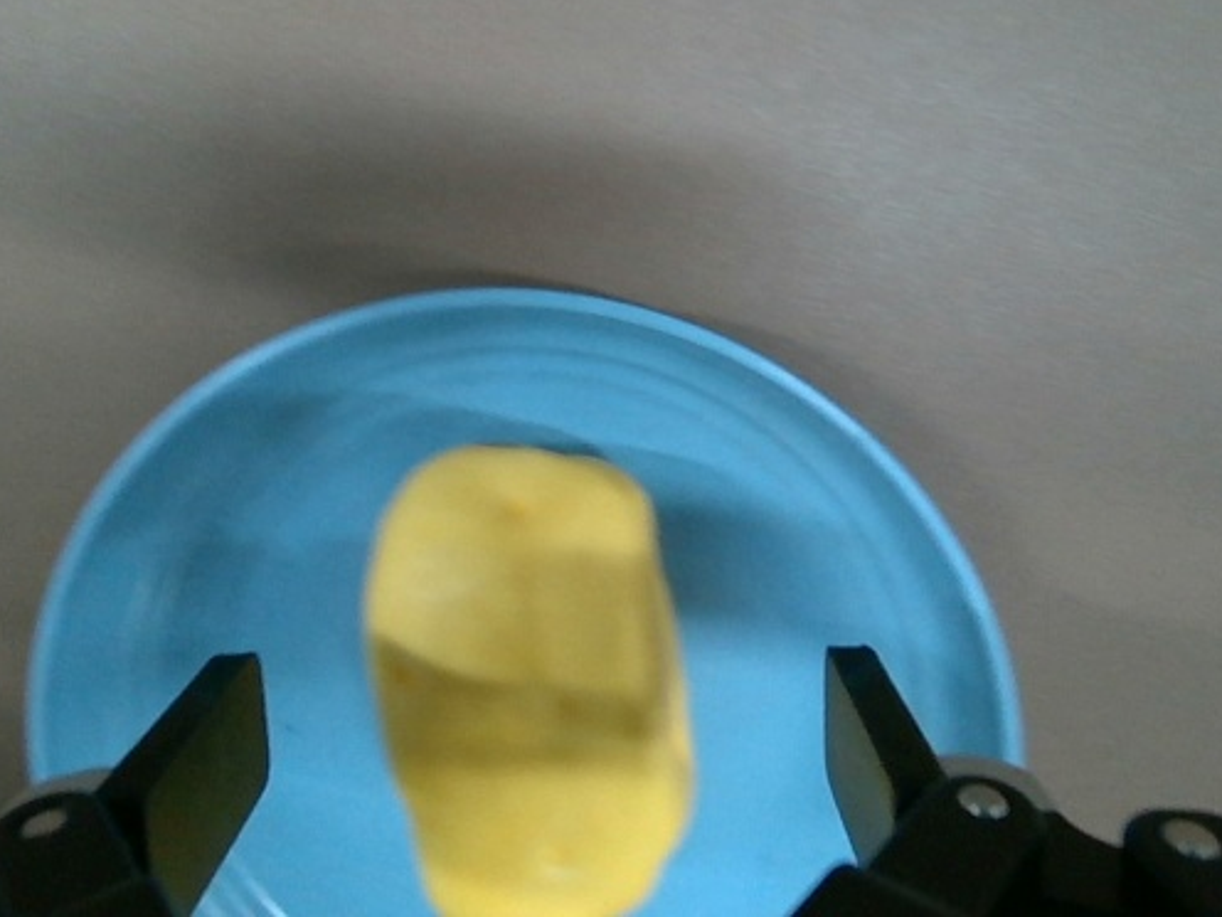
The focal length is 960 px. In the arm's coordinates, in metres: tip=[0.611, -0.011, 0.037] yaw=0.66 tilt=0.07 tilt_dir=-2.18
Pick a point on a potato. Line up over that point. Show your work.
Potato: pixel (533, 681)
Spot straight below the gripper: (546, 676)
Error right in the picture ≈ -0.002 m
Error up in the picture ≈ 0.003 m
Picture right, in the arm's axes = (cos(yaw), sin(yaw)) = (cos(0.66), sin(0.66)) = (0.790, 0.613)
Picture up, in the arm's axes = (-sin(yaw), cos(yaw)) = (-0.613, 0.790)
Move = error right * picture right + error up * picture up = -0.002 * (0.790, 0.613) + 0.003 * (-0.613, 0.790) = (-0.003, 0.001) m
Goal = tip + move = (0.611, -0.011) + (-0.003, 0.001) = (0.608, -0.010) m
Length of the move = sqrt((-0.003)^2 + 0.001^2) = 0.003 m
Already lined up (within 0.02 m)? 0.003 < 0.02, so yes
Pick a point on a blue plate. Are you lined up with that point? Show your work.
Blue plate: pixel (801, 476)
Spot straight below the gripper: (546, 676)
Error right in the picture ≈ 0.047 m
Error up in the picture ≈ 0.027 m
Picture right, in the arm's axes = (cos(yaw), sin(yaw)) = (cos(0.66), sin(0.66)) = (0.790, 0.613)
Picture up, in the arm's axes = (-sin(yaw), cos(yaw)) = (-0.613, 0.790)
Move = error right * picture right + error up * picture up = 0.047 * (0.790, 0.613) + 0.027 * (-0.613, 0.790) = (0.021, 0.050) m
Goal = tip + move = (0.611, -0.011) + (0.021, 0.050) = (0.632, 0.039) m
Length of the move = sqrt(0.021^2 + 0.050^2) = 0.054 m
Lined up (within 0.02 m)? 0.054 >= 0.02, so no
